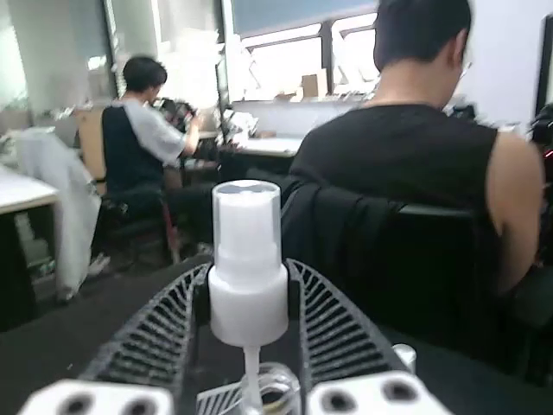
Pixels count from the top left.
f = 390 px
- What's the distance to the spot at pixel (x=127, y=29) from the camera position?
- Roughly 274 centimeters from the viewpoint.
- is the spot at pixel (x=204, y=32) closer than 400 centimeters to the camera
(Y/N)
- Y
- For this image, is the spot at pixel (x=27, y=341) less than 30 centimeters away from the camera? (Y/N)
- N
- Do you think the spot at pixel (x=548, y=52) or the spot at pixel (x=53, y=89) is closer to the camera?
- The spot at pixel (x=548, y=52) is closer.
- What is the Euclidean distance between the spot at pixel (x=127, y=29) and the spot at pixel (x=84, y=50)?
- Best guess: 35 centimeters.
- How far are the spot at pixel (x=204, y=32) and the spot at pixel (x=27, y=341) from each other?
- I get 295 centimeters.
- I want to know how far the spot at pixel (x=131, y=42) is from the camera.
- Depth: 278 centimeters.
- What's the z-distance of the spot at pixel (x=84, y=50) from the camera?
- Looks like 257 centimeters.
